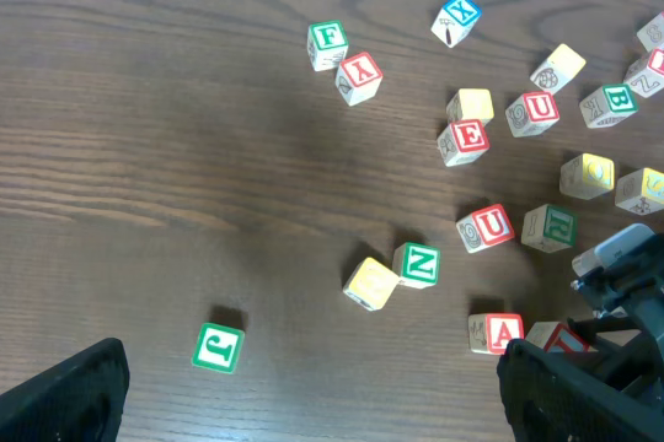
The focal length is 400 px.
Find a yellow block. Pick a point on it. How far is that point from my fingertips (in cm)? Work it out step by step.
Where the fingertips would meet: at (306, 362), depth ≈ 9.5 cm
Yellow block: at (568, 62), depth ≈ 38.4 cm
Forward = object depth - fingertip depth = 38.4 - 9.5 = 28.9 cm
Right of the fingertips ≈ 25.1 cm
Down from the fingertips ≈ -18.9 cm
Straight-line distance = √(forward² + right² + down²) = √(28.9² + 25.1² + (-18.9)²) = 42.7 cm
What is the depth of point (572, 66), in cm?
38.3
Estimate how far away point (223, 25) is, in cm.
39.4
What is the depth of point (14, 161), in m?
0.338
